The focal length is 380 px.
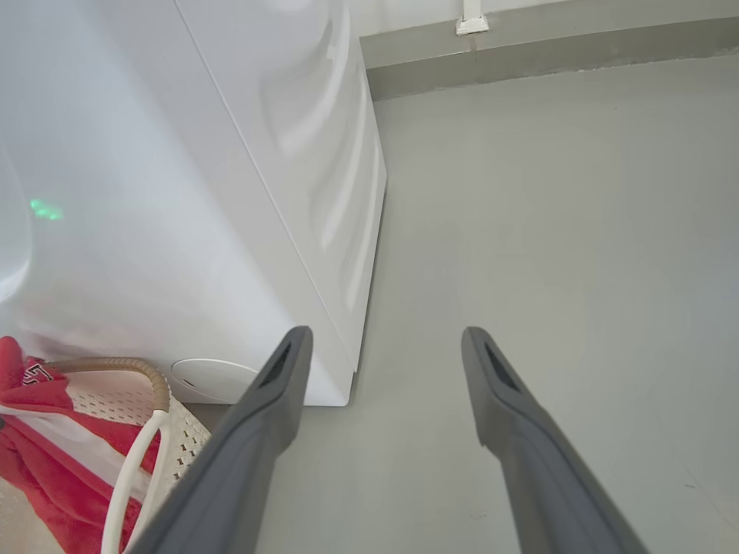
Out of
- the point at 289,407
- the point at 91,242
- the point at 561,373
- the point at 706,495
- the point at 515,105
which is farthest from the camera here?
the point at 515,105

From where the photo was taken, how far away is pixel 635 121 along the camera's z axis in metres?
0.601

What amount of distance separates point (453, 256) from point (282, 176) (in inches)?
12.15

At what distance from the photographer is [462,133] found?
69.3 centimetres

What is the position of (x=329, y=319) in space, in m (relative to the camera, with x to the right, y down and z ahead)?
(-0.034, 0.038, 0.340)

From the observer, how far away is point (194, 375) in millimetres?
361

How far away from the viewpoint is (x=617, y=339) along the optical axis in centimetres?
38.4

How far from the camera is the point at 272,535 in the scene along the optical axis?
344 mm

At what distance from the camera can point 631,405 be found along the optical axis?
34.1 cm

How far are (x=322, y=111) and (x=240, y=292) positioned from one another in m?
0.188

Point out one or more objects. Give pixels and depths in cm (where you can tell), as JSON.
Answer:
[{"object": "machine", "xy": [152, 191], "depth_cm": 18.4}, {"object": "basket", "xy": [168, 385]}]

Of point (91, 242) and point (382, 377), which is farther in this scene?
point (382, 377)

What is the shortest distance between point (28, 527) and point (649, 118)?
1000 millimetres

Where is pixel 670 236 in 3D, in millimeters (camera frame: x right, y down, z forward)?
(367, -49, 447)

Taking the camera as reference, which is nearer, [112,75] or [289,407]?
[289,407]

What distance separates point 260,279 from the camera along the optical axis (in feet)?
0.763

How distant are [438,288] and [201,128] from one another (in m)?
0.356

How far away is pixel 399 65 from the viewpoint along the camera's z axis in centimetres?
78.9
